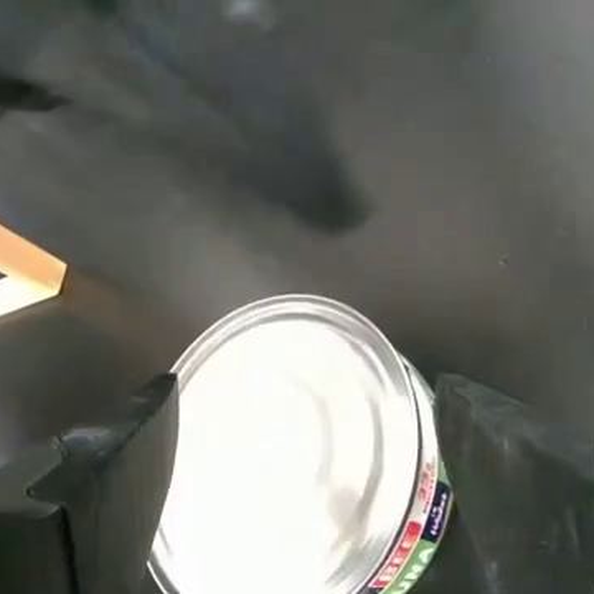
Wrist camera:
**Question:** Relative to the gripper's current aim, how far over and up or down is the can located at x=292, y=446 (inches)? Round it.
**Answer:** 0 left / 1 down

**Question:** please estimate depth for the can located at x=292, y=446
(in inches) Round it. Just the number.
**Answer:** 5

